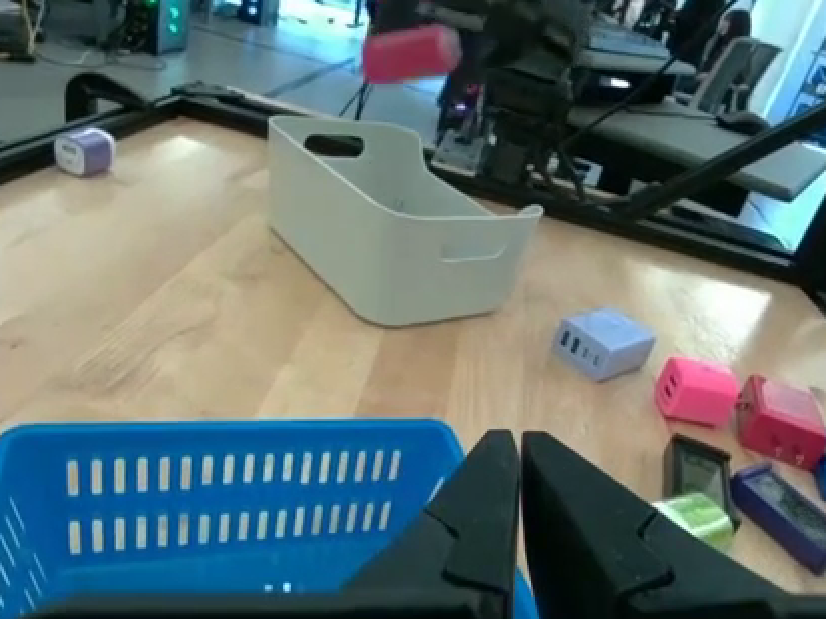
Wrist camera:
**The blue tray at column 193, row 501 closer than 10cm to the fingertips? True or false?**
false

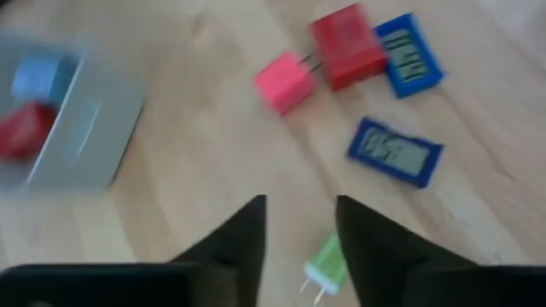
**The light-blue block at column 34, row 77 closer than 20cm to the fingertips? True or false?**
false

